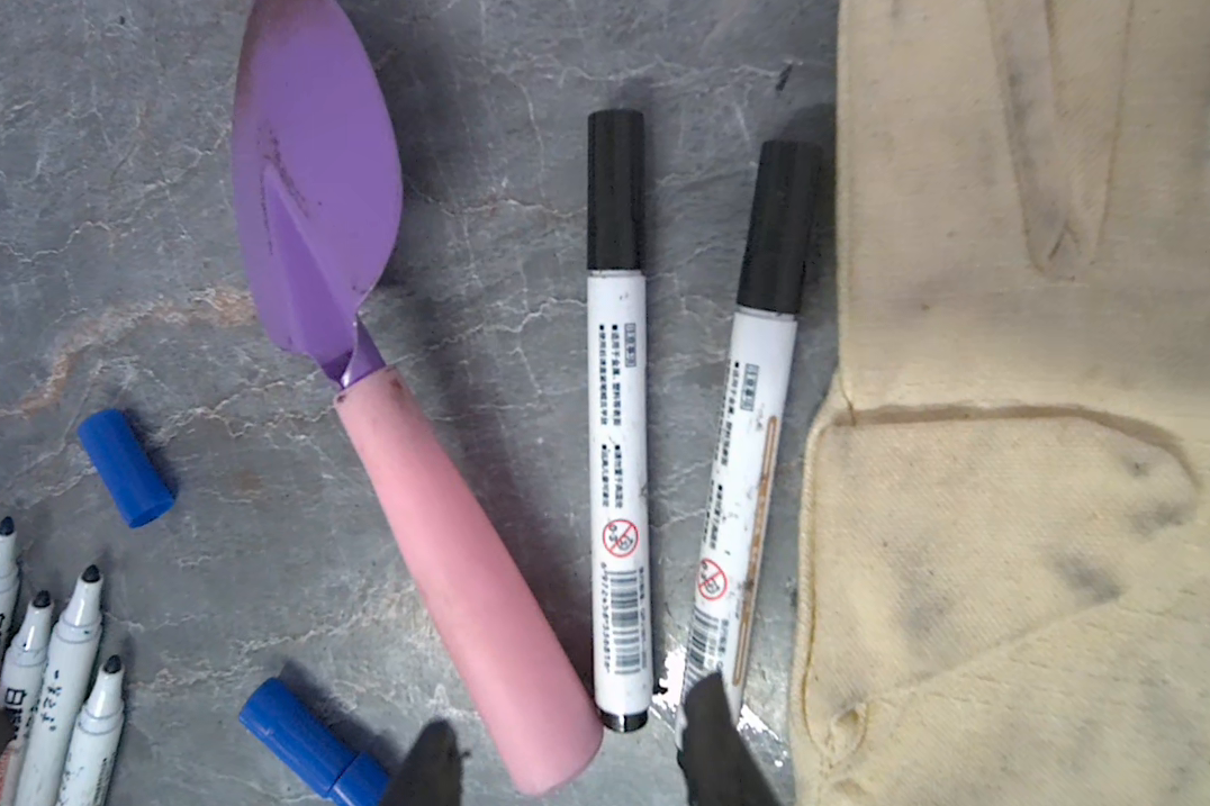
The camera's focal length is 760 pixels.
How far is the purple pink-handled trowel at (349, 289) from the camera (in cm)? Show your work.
Physical size ≈ 19.8 cm
Edge pixels: (252, 7), (521, 790)
Size in pixels = √((521 - 252)² + (790 - 7)²) = 828 px
Depth = focal length · physical size / size in pixels = 760 · 19.8 / 828 = 18.2 cm
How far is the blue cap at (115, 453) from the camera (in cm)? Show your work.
Physical size ≈ 3.6 cm
Edge pixels: (91, 416), (156, 518)
Size in pixels = √((156 - 91)² + (518 - 416)²) = 121 px
Depth = focal length · physical size / size in pixels = 760 · 3.6 / 121 = 22.6 cm
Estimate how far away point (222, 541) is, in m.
0.23
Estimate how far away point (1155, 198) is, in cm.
13.8
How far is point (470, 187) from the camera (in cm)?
19.5
